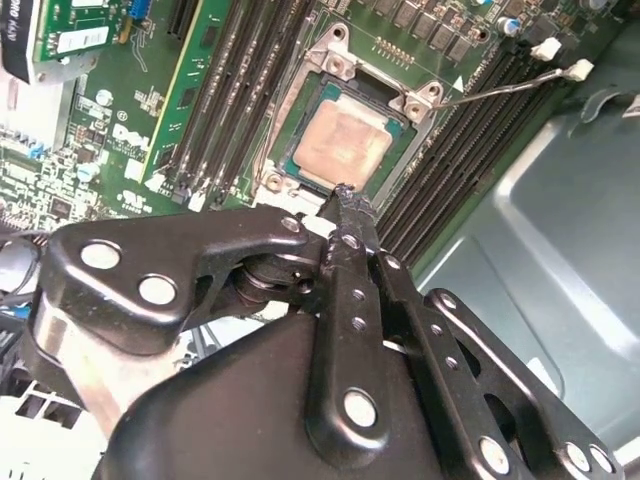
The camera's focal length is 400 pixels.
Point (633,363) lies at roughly 12.8 centimeters from the camera.
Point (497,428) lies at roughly 7.2 centimeters from the camera.
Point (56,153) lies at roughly 22.0 centimeters from the camera.
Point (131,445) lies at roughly 4.9 centimeters from the camera.
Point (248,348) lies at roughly 7.0 centimeters from the camera.
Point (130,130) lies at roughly 21.3 centimeters from the camera.
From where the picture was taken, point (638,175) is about 15.6 centimeters away.
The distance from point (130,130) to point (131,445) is 20.1 centimeters.
